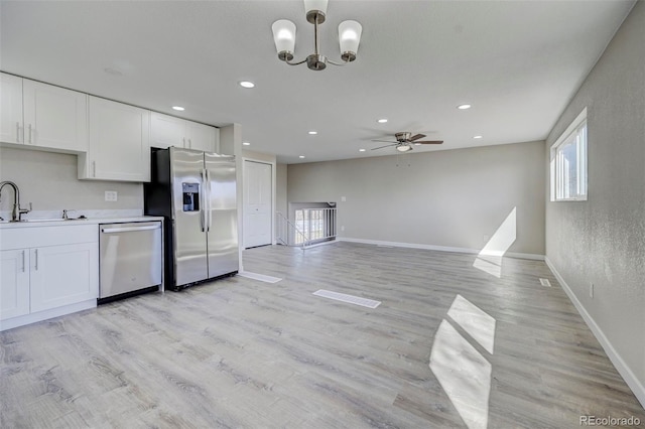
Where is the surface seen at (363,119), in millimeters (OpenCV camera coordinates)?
(622, -1451, 4371)

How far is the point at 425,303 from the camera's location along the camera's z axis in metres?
3.34

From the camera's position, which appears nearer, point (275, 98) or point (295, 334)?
point (295, 334)

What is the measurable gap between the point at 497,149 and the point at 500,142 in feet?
0.99

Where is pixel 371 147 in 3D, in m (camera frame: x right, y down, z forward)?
(1.13, -1.54, 6.61)

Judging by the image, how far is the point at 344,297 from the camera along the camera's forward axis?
140 inches

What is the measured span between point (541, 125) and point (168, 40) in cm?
533

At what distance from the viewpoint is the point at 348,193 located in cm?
841

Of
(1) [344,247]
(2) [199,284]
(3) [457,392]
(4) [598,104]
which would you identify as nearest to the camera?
(3) [457,392]

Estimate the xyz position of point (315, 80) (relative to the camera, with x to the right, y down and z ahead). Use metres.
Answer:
(-0.07, -1.38, 2.94)

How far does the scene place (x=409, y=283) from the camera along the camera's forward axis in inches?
164

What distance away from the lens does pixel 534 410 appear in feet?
5.32

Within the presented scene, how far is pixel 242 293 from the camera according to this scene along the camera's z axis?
3.71 metres

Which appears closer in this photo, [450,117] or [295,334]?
[295,334]

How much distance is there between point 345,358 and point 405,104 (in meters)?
3.06

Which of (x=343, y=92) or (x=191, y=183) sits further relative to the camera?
(x=191, y=183)

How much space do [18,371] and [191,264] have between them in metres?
2.00

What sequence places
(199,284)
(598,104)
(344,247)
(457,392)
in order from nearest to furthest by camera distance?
(457,392) < (598,104) < (199,284) < (344,247)

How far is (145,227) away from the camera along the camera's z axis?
3.59 metres

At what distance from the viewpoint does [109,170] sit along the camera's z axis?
3.52 meters

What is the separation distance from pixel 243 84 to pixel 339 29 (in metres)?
1.56

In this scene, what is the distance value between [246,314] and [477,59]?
3.27 m

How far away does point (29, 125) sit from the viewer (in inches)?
115
